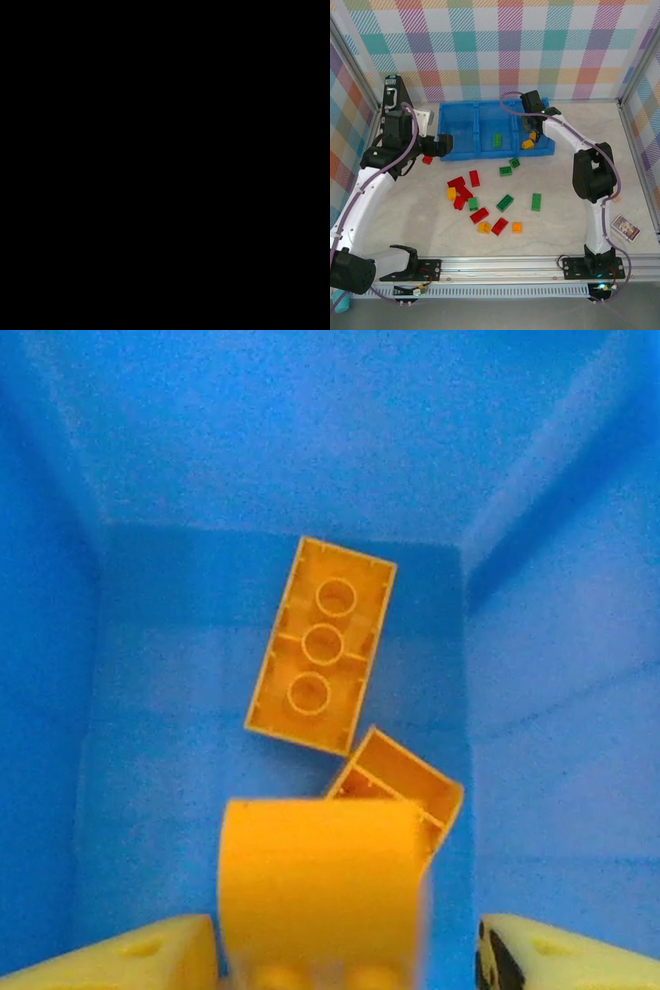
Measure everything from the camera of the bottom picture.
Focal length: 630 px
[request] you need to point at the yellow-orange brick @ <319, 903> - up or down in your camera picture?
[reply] up
